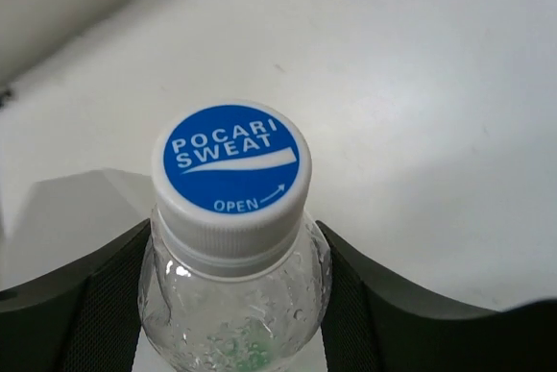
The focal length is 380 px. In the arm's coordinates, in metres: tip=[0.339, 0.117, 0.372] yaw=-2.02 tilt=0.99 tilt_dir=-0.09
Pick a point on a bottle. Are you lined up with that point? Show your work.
Bottle: at (235, 285)
Spot straight below the gripper: (379, 204)
Gap right in the image ≈ 0.028 m (as if seen from straight overhead; perspective puts the point's pixel left of the landing spot)
Gap up in the image ≈ -0.009 m
Image right, in the arm's axes = (cos(yaw), sin(yaw)) = (cos(-2.02), sin(-2.02)) = (-0.434, -0.901)
Image up, in the arm's axes = (-sin(yaw), cos(yaw)) = (0.901, -0.434)
Move = gap right × image right + gap up × image up = 0.028 × (-0.434, -0.901) + (-0.009) × (0.901, -0.434) = (-0.020, -0.021) m
Goal = tip + move = (0.339, 0.117) + (-0.020, -0.021) = (0.319, 0.096) m
Length of the move = √((-0.020)² + (-0.021)²) = 0.029 m
Lined up (within 0.02 m)? 0.029 ≥ 0.02, so no
